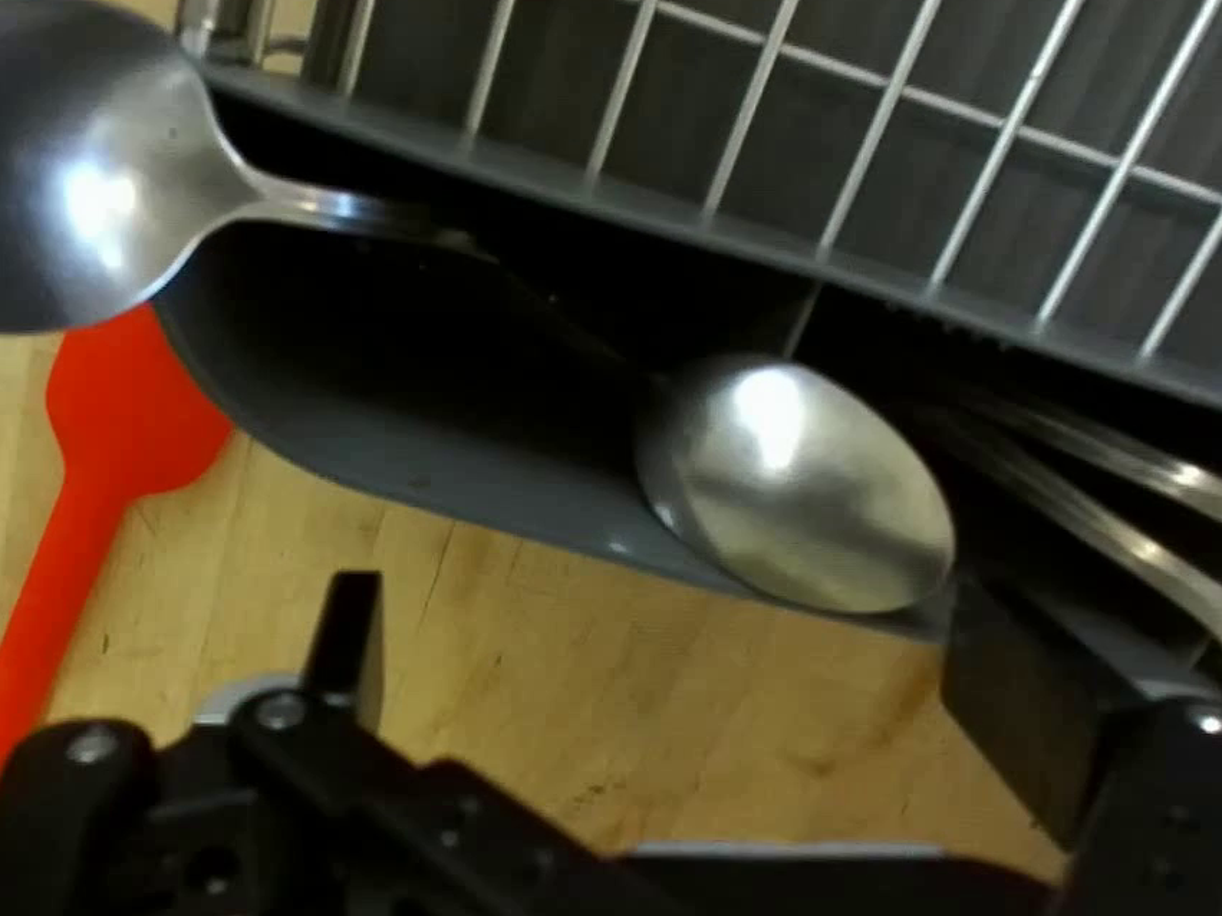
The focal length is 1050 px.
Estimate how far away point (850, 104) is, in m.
0.249
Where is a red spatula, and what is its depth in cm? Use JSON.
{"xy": [138, 425], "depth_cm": 32.3}
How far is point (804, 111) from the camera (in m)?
0.250
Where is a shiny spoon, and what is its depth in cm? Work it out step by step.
Position in the image: (789, 485)
Edges: (653, 395), (943, 581)
Apparent span = sqrt((943 - 653)^2 + (581 - 395)^2) = 345 px
Physical span: about 5.6 cm
Distance = focal length * physical span / apparent span = 1050 * 5.6 / 345 = 17.0 cm
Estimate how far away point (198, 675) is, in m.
0.369
